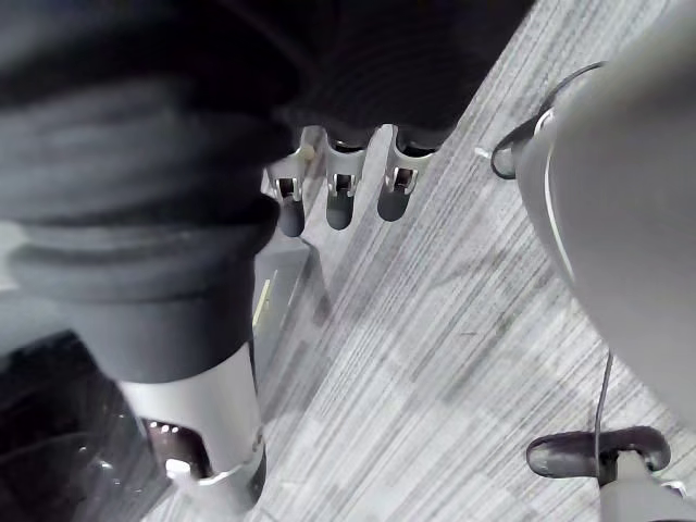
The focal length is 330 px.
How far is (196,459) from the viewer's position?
7.1cm

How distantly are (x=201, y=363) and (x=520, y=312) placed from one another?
59.9 centimetres

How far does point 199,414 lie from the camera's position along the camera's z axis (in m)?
0.067

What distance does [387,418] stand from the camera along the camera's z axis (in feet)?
2.282

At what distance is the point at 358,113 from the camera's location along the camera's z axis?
0.209ft

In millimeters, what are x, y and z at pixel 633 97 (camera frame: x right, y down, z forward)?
(137, -82, 150)

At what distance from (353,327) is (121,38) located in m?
0.671

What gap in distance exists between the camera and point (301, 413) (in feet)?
2.582

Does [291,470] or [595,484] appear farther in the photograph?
[291,470]

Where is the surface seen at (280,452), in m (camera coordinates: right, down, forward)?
(-0.147, 0.457, 0.839)

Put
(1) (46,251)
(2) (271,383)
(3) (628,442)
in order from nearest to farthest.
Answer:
(1) (46,251) → (3) (628,442) → (2) (271,383)

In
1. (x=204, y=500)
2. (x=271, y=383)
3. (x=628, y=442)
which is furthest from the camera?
(x=271, y=383)

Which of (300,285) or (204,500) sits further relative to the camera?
(300,285)

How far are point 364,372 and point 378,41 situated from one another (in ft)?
2.276

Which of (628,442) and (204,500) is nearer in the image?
(204,500)

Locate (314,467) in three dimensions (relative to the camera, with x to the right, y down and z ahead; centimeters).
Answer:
(-5.6, 47.0, 80.1)

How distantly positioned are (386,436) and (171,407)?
73.0 centimetres

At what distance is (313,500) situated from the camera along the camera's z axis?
82.3cm

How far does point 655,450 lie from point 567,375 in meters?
0.165

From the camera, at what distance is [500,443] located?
61.0 cm

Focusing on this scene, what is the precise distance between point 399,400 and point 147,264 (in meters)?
0.698

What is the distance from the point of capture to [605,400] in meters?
0.531

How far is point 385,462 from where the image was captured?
719 millimetres
